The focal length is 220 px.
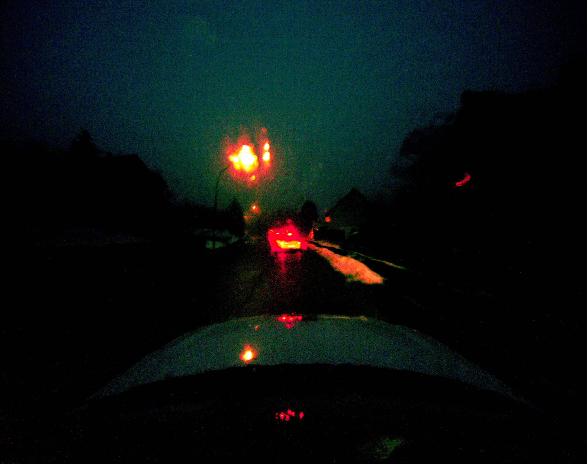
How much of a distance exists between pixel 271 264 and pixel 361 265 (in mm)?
4337

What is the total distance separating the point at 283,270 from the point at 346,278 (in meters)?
2.68

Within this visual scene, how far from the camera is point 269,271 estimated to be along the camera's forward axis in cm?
855

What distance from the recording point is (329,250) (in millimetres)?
14035

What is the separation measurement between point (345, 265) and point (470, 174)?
369 inches

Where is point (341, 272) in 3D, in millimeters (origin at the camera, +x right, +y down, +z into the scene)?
(1611, 1515, 8018)

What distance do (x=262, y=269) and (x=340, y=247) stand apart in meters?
10.4

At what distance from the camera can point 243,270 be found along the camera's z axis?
8.57m

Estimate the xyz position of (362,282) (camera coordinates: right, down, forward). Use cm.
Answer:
(194, 155, 662)

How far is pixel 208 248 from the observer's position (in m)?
17.9

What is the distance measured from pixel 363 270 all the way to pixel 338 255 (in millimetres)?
4291

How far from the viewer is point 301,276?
736cm

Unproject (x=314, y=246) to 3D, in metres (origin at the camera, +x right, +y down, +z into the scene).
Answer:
(1.47, 1.39, 19.39)

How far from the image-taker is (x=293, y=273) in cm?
803

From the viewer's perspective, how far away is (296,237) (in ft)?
53.4

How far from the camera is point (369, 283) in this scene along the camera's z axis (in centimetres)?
650

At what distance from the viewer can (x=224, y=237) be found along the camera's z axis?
94.9 ft
